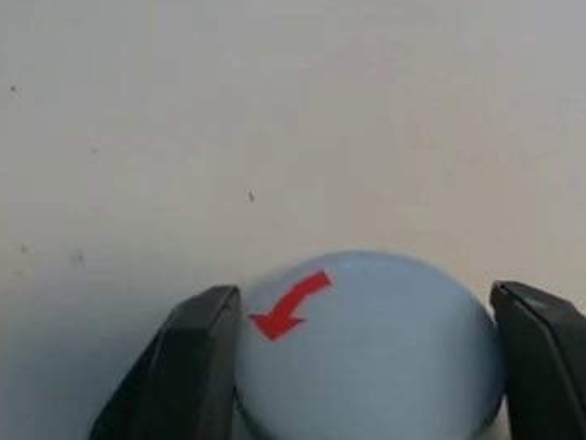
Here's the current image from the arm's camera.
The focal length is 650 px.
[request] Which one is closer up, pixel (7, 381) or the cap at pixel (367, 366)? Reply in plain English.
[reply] Depth-wise, of pixel (7, 381) and the cap at pixel (367, 366), the nearer is the cap at pixel (367, 366).
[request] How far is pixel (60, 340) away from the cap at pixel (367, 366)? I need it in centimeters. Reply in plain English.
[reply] Going straight from pixel (60, 340) to the cap at pixel (367, 366) covers 6.7 centimeters.
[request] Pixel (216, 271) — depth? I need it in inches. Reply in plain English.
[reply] From the lens, pixel (216, 271) is about 5.6 inches away.
